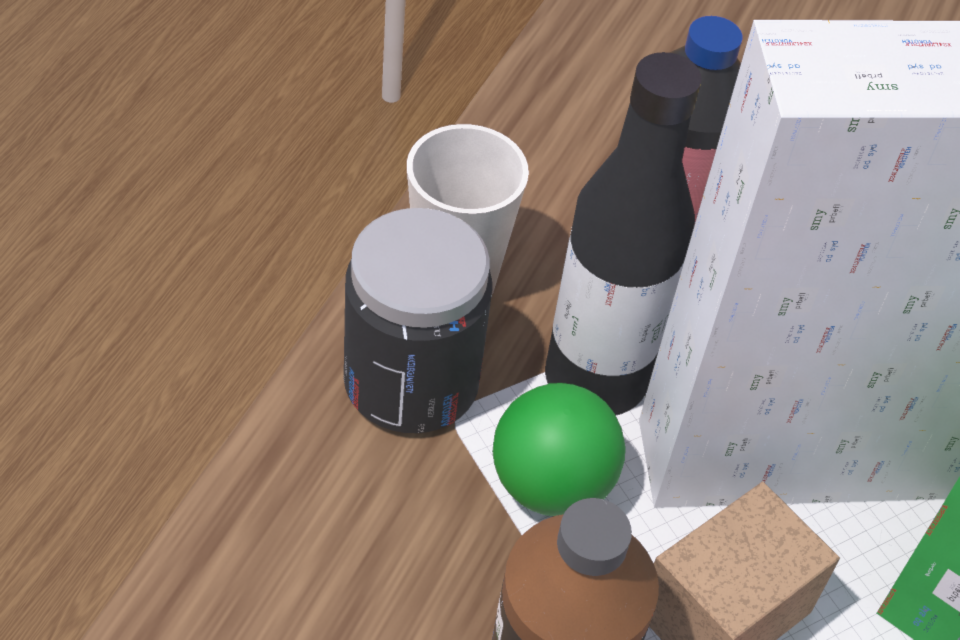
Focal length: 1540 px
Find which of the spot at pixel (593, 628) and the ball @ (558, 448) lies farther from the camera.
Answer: ball @ (558, 448)
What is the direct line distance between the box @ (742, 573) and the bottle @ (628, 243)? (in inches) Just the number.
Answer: 6.6
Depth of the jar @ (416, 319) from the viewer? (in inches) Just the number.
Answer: 30.0
